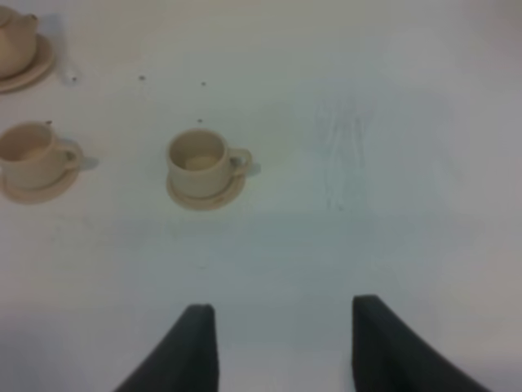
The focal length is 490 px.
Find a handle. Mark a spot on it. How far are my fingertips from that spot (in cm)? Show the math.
Where the fingertips would meet: pixel (278, 325), depth ≈ 12.0 cm
Handle: pixel (241, 154), depth ≈ 46.1 cm
Ahead = object depth - fingertip depth = 46.1 - 12.0 = 34.1 cm
Right of the fingertips ≈ -2.1 cm
Down from the fingertips ≈ -7.2 cm
Distance = √(ahead² + right² + down²) = √(34.1² + (-2.1)² + (-7.2)²) = 34.9 cm
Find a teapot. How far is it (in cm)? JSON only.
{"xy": [17, 28], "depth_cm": 54.9}
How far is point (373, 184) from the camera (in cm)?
46.8
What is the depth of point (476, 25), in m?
0.61
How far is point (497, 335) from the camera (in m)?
0.37
